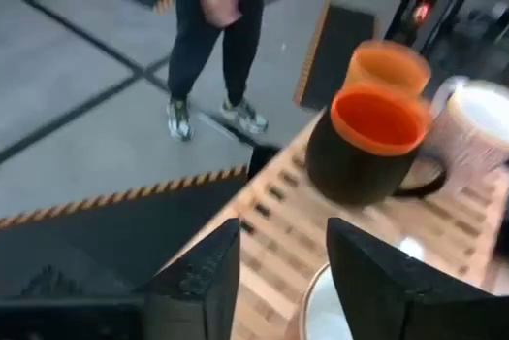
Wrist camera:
Swinging the camera left or right: which one points it more away from the mug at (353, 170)?
left
A gripper heading camera-right to come level with the mug halts here. Which error is this, overshot or stopped short?
stopped short
